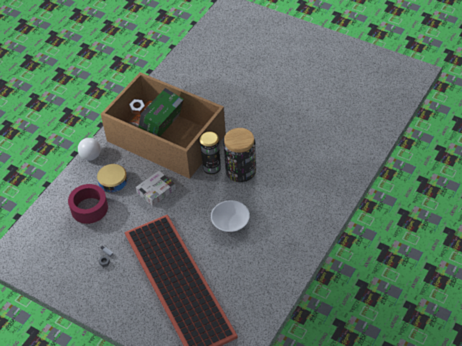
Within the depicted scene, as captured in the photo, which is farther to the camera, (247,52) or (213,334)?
(247,52)

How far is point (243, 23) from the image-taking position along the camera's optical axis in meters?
2.969

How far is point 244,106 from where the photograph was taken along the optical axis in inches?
107.11

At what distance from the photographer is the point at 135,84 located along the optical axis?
2653mm

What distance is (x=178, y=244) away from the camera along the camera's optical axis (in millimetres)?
2376

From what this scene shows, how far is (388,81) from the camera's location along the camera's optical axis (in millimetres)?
2763

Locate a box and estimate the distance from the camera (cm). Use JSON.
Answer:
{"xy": [156, 188], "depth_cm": 249.3}

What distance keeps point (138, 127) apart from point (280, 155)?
0.425 metres

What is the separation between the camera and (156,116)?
2.517 metres

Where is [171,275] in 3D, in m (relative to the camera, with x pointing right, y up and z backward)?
(-0.157, -0.271, -2.313)

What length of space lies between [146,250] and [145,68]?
5.391ft

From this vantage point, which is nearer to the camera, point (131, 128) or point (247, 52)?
point (131, 128)

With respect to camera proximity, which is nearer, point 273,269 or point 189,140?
point 273,269

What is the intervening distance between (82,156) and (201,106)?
1.242ft

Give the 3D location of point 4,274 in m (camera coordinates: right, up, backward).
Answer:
(-0.608, -0.273, -2.360)

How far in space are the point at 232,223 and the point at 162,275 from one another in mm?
257

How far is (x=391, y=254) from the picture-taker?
3.185 metres

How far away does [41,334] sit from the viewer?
303.5 cm
